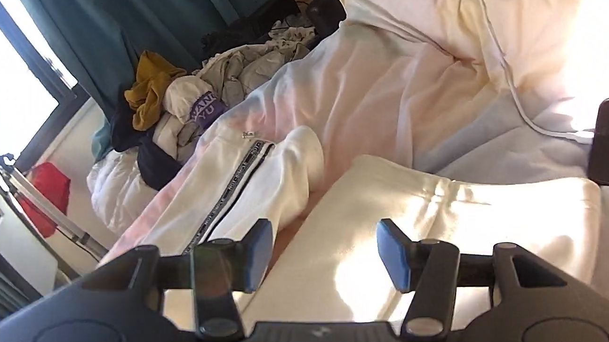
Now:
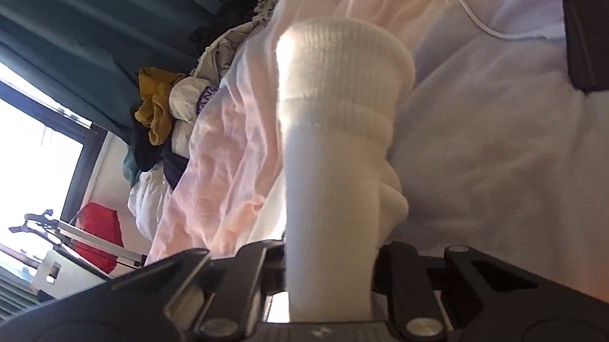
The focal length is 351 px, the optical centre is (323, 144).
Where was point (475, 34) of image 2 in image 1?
[519, 124]
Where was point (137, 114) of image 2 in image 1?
[128, 93]
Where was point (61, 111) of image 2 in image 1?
[49, 61]
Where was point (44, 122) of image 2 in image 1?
[30, 66]
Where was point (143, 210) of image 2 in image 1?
[103, 189]
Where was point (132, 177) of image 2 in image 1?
[99, 152]
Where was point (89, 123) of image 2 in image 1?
[73, 84]
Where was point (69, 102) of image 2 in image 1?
[65, 56]
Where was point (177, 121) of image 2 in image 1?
[166, 114]
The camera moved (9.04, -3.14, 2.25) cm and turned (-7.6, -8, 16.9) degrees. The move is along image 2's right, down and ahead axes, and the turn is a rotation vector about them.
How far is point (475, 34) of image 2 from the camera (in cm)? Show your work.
Match in image 1: (519, 124)
Lens distortion: too large to triangulate
Estimated depth: about 23.1 cm
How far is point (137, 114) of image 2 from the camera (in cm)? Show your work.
Match in image 1: (128, 93)
Lens distortion: too large to triangulate
Estimated depth: about 112.5 cm
